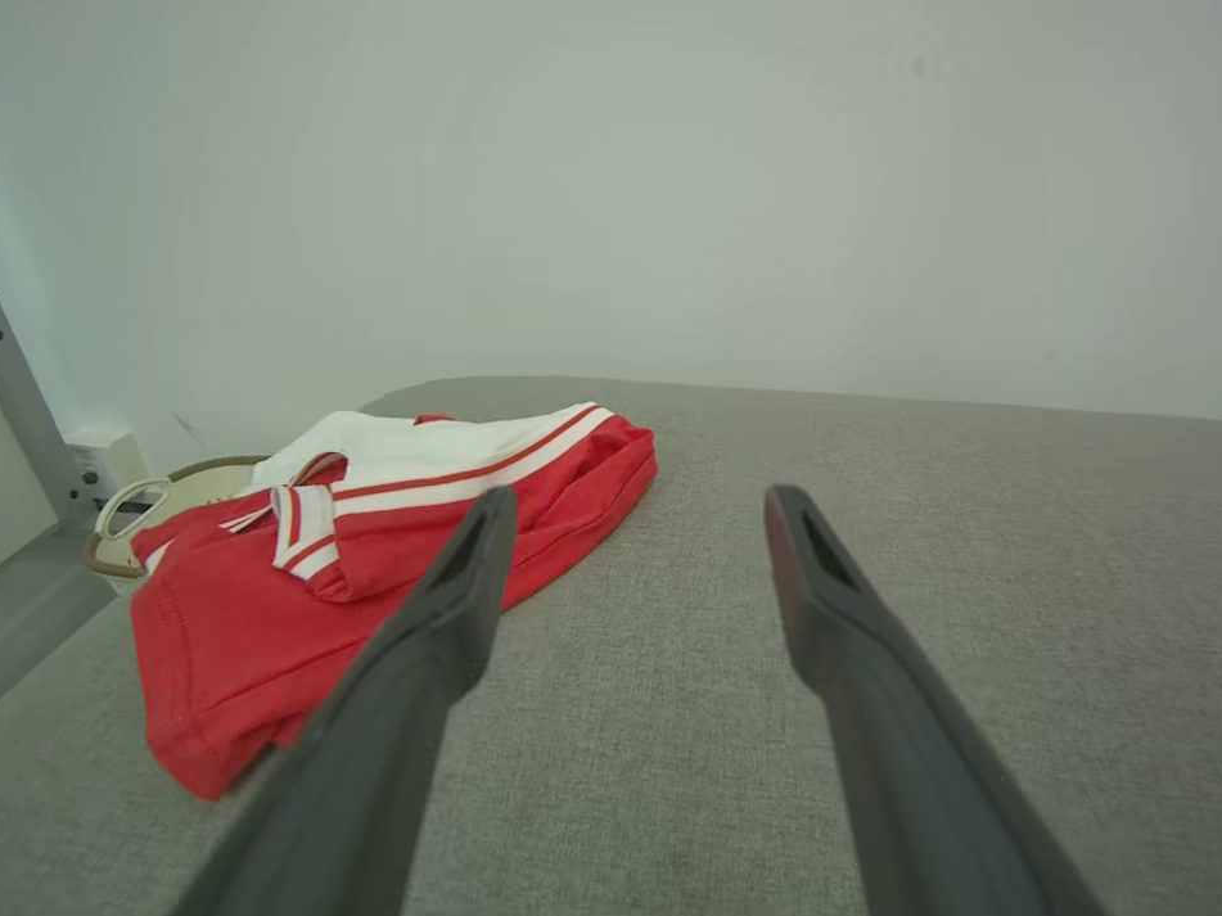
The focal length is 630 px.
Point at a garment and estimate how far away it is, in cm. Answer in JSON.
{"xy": [291, 563], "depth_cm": 23.4}
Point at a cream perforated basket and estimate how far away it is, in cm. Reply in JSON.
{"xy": [204, 483], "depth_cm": 73.9}
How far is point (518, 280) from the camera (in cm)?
63.0
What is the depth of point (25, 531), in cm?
70.6
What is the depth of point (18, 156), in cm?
65.7
